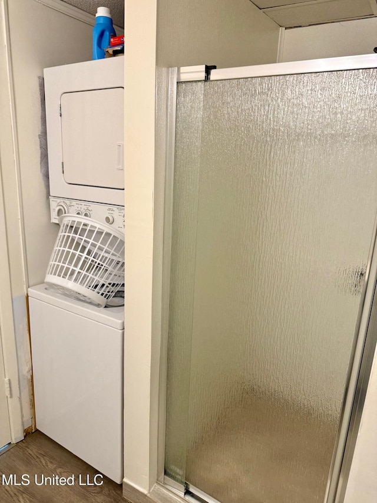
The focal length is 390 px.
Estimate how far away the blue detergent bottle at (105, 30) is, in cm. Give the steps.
Endpoints: (103, 6), (103, 58)
Physical size ≈ 23.0 cm
Apparent size = 58 - 6 = 52 px
Depth = focal length · physical size / apparent size = 390 · 23.0 / 52 = 172.5 cm
